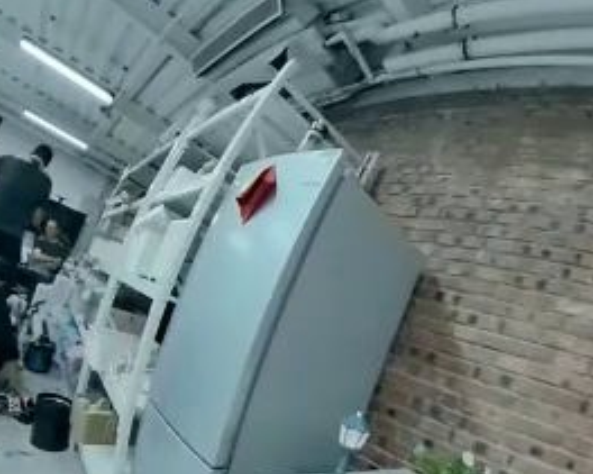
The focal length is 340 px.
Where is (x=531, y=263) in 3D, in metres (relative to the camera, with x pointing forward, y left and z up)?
(0.965, -0.755, -0.043)

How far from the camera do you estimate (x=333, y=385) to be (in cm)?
97.0

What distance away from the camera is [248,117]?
1420 mm

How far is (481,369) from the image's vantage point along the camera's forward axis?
902 millimetres

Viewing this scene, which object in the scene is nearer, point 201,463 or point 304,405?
point 201,463

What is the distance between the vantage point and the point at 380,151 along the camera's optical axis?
1.894m

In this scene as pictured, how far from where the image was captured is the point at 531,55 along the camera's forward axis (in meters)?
1.282

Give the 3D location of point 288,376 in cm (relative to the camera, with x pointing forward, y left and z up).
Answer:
(87.8, 3.7, -35.3)

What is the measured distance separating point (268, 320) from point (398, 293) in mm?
504

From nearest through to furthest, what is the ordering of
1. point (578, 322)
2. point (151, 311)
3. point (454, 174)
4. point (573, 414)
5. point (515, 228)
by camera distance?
point (573, 414) < point (578, 322) < point (515, 228) < point (151, 311) < point (454, 174)

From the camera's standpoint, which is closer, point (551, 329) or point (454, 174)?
point (551, 329)

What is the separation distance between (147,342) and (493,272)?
120.5 centimetres

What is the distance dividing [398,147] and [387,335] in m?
1.084

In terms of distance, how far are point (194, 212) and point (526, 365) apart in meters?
1.226

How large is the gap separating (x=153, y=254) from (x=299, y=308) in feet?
3.607

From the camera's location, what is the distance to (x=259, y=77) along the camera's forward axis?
2.659 m

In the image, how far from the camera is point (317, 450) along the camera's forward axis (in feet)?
3.068

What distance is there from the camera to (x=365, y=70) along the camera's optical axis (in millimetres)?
2006

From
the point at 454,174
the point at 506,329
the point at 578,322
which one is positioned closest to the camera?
the point at 578,322

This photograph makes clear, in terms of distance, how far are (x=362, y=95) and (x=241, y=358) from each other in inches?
81.87

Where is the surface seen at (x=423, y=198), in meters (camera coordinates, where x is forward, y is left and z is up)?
(1.483, -0.531, 0.188)

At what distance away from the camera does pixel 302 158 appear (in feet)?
3.425
